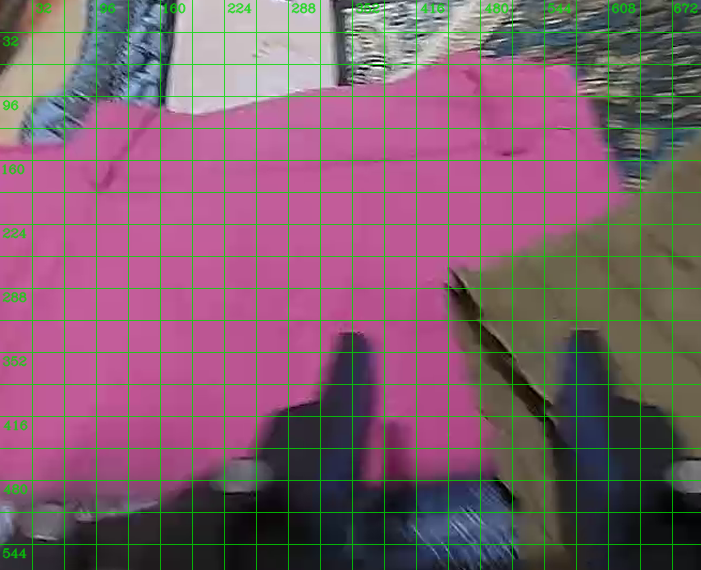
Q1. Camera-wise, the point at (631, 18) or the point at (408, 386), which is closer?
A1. The point at (408, 386).

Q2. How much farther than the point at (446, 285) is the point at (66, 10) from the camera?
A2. 215 mm.

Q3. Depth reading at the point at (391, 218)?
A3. 211 mm.

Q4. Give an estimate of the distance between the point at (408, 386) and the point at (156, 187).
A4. 122 mm.

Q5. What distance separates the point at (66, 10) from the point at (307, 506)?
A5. 434 mm.

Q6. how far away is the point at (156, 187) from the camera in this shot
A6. 236 mm.

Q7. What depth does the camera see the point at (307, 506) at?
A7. 83 mm.

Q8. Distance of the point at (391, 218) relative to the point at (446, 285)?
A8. 33 mm.

